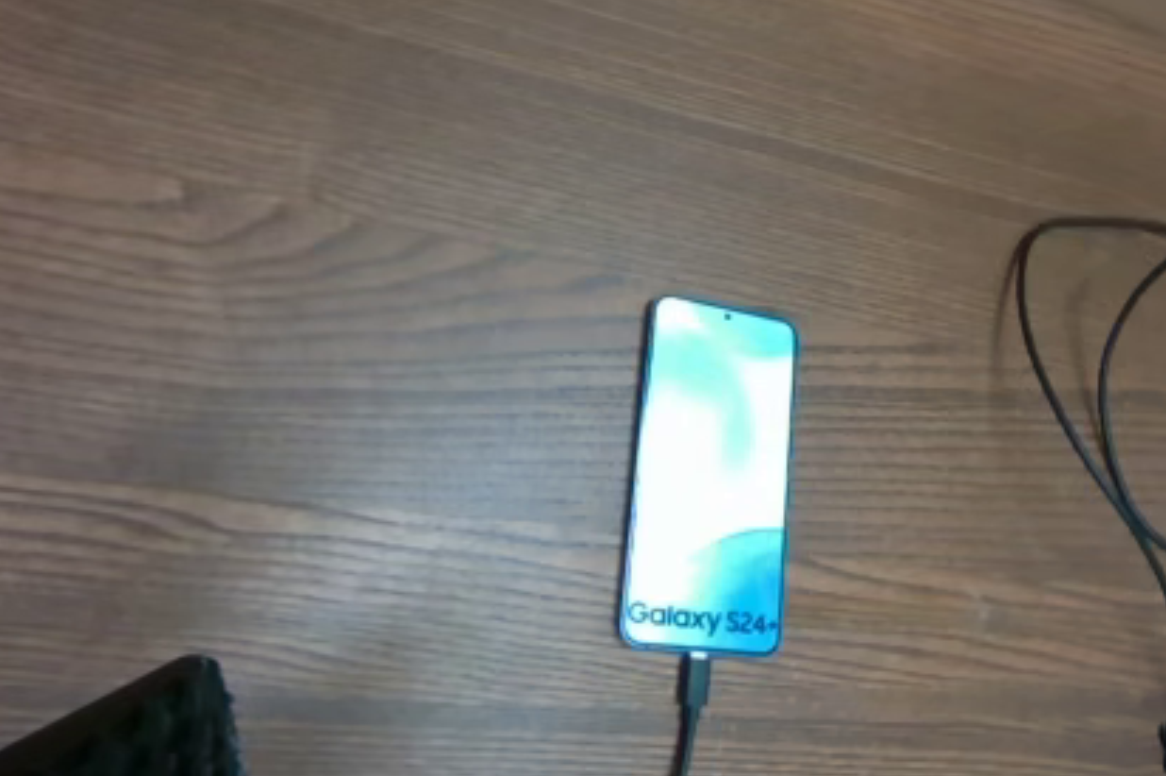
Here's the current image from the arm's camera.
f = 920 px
Input: Estimate the physical length of the phone @ [717, 397] from the picture.
Output: Approximately 156 mm
Input: How much distance separates the camera from the phone @ [717, 397]?
Output: Approximately 427 mm
